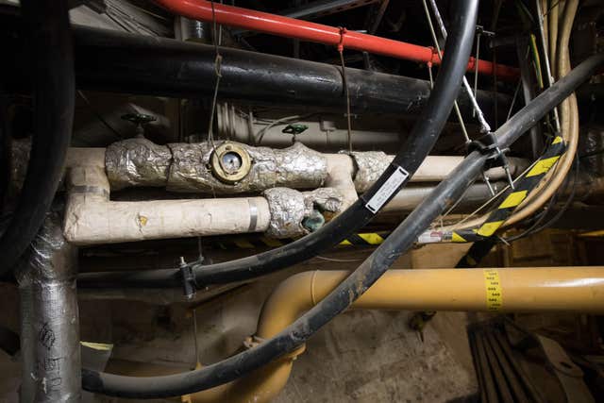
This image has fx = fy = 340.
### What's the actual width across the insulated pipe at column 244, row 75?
Around 0.6ft.

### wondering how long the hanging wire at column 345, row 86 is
Around 1.7ft.

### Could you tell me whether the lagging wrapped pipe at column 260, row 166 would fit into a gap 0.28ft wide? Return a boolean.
False

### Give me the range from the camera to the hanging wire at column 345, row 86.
Around 4.8ft.

